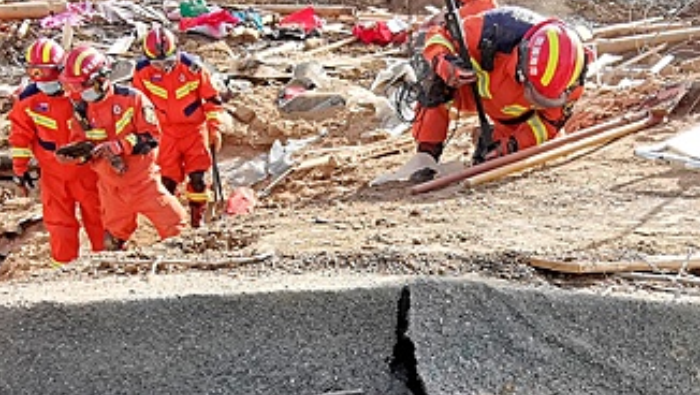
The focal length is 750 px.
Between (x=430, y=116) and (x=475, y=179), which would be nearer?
(x=475, y=179)

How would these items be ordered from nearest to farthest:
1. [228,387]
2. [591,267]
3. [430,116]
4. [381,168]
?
[228,387]
[591,267]
[430,116]
[381,168]

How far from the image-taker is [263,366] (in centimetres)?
202

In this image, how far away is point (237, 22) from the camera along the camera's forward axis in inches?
599

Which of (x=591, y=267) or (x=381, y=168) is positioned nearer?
(x=591, y=267)

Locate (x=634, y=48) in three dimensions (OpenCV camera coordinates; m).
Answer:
(4.32, -2.27, 11.47)

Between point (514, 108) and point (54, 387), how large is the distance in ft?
13.9

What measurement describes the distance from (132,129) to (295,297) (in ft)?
14.7

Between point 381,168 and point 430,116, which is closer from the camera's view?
point 430,116

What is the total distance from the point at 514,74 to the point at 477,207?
1711 mm

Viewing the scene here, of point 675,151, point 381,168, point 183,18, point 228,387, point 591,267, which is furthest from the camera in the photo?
point 183,18

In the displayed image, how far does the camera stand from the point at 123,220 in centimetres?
640

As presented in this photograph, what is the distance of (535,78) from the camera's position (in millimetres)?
5121

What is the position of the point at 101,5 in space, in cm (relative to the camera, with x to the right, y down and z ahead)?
(-538, -417, 1622)

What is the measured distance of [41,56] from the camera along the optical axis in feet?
20.2

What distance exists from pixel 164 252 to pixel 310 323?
5.29ft

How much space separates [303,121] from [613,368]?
8323 millimetres

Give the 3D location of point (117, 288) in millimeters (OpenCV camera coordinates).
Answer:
(-717, 280, 2318)

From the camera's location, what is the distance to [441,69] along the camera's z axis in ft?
18.3

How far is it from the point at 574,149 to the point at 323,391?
3678 mm

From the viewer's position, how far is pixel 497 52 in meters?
5.52

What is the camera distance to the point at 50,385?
200 centimetres

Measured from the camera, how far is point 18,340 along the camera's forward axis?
201 centimetres
